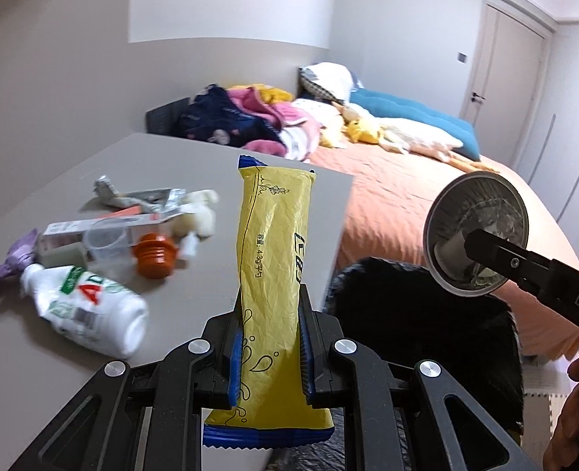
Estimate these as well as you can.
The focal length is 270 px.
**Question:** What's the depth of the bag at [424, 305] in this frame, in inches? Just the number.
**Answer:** 17.1

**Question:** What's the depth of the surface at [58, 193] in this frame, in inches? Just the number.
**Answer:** 13.0

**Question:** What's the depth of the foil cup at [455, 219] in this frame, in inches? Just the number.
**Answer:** 6.4

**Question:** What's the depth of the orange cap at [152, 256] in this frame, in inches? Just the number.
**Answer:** 8.9

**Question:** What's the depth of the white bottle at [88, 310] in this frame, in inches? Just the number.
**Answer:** 6.4

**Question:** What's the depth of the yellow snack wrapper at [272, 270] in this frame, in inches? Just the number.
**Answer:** 4.1

